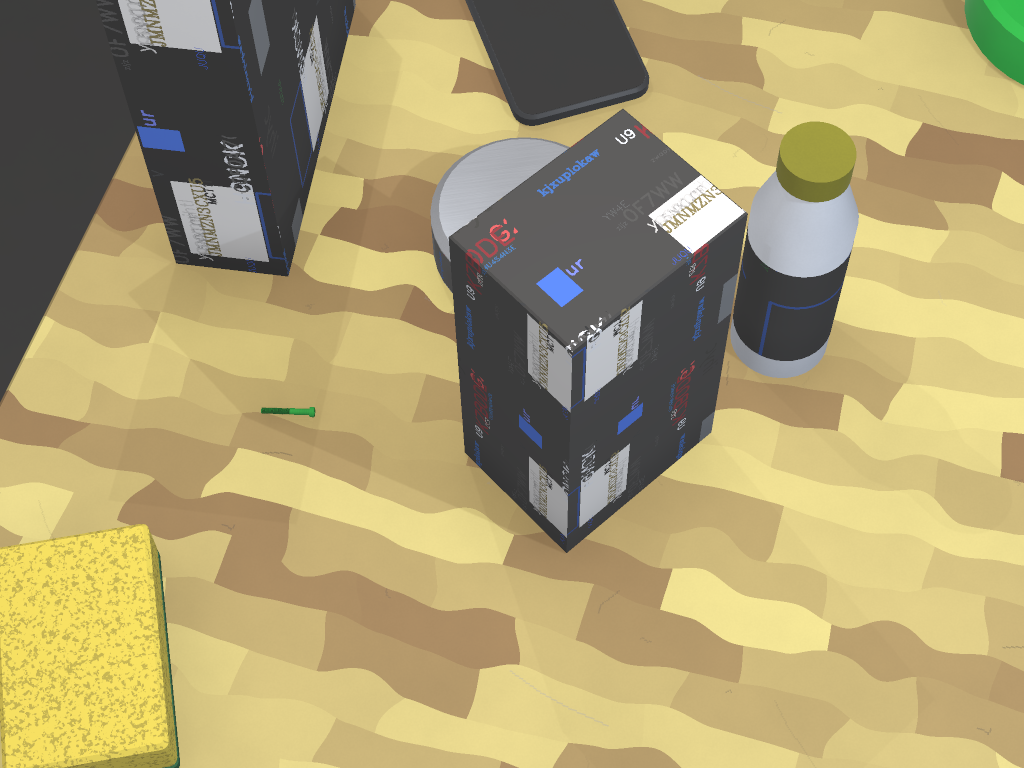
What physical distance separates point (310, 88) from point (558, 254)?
0.243m

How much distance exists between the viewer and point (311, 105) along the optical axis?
34.17 inches

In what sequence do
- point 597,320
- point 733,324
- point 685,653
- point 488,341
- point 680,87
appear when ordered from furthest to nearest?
point 680,87, point 733,324, point 685,653, point 488,341, point 597,320

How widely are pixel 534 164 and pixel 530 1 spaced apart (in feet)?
0.412

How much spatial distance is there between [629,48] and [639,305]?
294mm

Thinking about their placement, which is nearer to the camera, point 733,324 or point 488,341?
point 488,341

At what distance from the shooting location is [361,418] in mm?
825

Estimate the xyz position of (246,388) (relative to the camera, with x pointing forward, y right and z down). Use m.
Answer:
(0.833, -0.120, 0.002)

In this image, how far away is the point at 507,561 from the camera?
2.587ft

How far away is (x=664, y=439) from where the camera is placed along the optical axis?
0.779m

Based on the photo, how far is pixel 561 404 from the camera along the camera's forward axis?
685 mm

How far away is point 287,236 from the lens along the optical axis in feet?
2.789

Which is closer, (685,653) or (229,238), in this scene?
(685,653)

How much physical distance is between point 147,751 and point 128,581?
7.3 cm

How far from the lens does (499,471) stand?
792 millimetres

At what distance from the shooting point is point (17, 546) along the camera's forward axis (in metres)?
0.763

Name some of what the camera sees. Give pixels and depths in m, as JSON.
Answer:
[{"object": "bottle", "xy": [796, 253], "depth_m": 0.749}]

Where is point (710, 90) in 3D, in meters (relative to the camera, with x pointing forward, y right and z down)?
(0.916, 0.098, -0.145)
